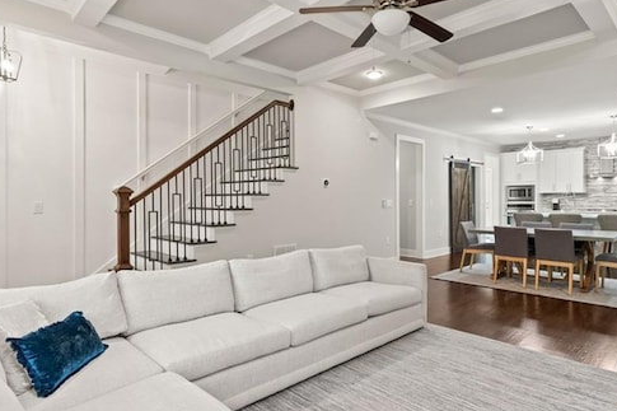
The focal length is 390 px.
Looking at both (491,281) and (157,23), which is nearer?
(157,23)

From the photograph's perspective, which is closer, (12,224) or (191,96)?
(12,224)

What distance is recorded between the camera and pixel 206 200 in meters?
5.28

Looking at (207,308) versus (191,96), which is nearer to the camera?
(207,308)

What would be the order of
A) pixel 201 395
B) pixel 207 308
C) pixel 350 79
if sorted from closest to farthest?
pixel 201 395 → pixel 207 308 → pixel 350 79

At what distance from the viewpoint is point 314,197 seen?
592 cm

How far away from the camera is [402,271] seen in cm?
368

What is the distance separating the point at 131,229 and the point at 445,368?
12.5ft

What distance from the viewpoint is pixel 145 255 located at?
4.32m

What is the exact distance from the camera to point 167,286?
8.57 feet

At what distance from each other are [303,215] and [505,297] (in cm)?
294

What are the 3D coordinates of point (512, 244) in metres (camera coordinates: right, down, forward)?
(2.92, 0.57, 5.35)

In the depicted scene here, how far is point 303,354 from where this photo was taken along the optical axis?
101 inches

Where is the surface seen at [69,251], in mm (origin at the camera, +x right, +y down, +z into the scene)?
(-2504, 487, 4191)

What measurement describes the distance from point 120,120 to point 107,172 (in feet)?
2.01

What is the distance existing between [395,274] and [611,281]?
3.98m

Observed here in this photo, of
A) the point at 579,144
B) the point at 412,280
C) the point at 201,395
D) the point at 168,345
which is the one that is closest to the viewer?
the point at 201,395

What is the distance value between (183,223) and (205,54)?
2.06 metres

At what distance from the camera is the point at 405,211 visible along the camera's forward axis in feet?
27.8

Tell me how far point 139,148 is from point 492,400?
14.3 ft

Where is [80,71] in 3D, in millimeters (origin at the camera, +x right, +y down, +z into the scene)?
(-2389, -1403, 4245)

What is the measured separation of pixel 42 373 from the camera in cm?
172

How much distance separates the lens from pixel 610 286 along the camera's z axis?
16.7 feet
